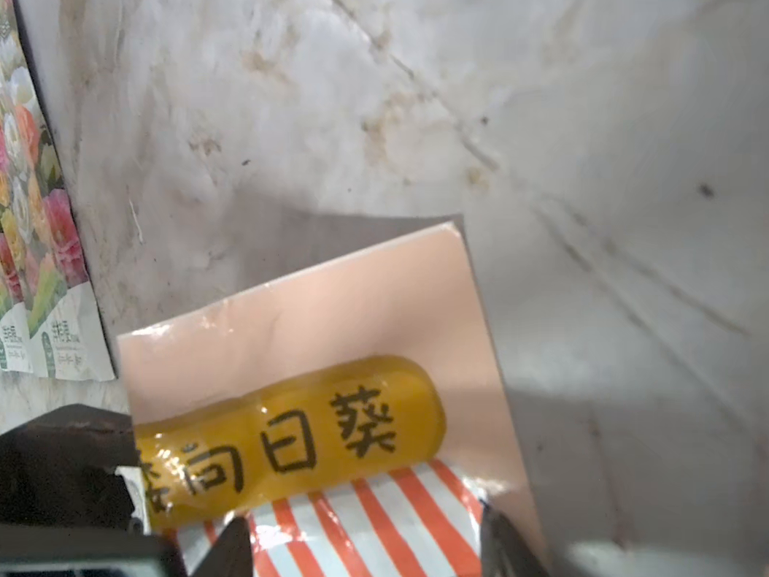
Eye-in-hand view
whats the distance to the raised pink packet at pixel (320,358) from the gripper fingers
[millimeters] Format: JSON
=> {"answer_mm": 35}
